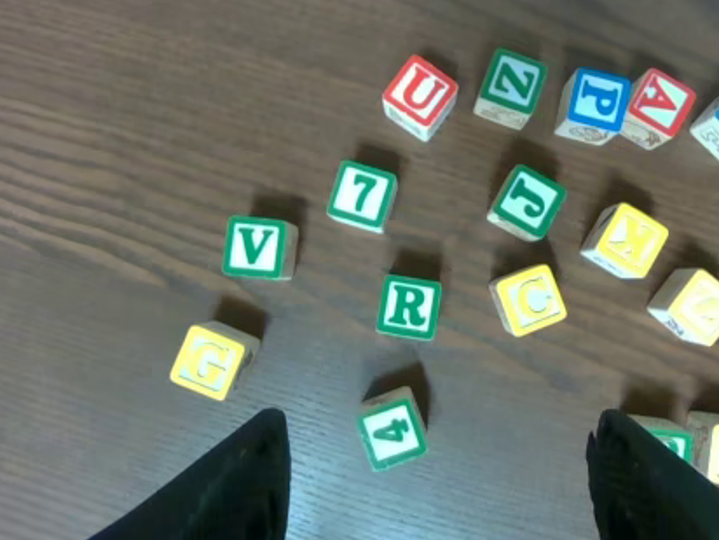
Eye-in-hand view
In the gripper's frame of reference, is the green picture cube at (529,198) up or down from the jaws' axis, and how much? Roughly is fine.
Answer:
Down: 4 cm
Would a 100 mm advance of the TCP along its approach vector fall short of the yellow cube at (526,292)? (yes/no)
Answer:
Yes
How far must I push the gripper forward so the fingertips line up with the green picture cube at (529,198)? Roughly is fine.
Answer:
20 cm
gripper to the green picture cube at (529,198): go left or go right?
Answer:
Right
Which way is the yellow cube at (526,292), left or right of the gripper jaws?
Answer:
Right
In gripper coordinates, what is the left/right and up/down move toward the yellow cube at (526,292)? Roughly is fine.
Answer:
Right: 5 cm; down: 8 cm
